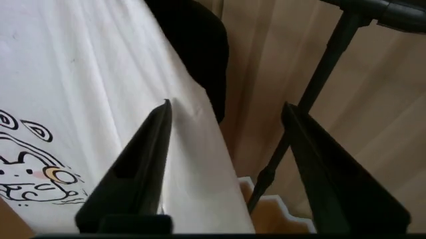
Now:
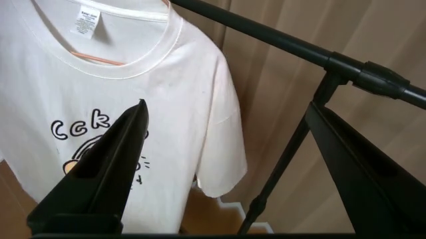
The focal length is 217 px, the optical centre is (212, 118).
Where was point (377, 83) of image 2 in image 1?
[411, 16]
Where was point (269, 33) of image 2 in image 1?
out of view
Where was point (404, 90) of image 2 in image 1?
out of view
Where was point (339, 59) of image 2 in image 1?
out of view
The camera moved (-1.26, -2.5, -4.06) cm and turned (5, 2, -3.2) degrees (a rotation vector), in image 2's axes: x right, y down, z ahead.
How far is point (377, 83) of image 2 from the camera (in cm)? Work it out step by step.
In image 1: (411, 16)
Lens distortion: small
With the camera's turn undone = (411, 16) rotated by (-5, -2, 3.2) degrees = (396, 51)
Parallax in y = 51 - 83 = -32 px
Pixels from centre = 51 - 118 = -67 px
Depth = (focal length · move down - pixels from centre · move ahead) / parallax = (217 · (-2.5) - (-67) · (-4.06)) / (-32) = (-542.5 - 272.02) / (-32) = -814.52 / (-32) = 25.5 cm
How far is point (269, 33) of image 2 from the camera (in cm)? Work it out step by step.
In image 1: out of view, so can't triangulate
Depth ≈ 30.7 cm
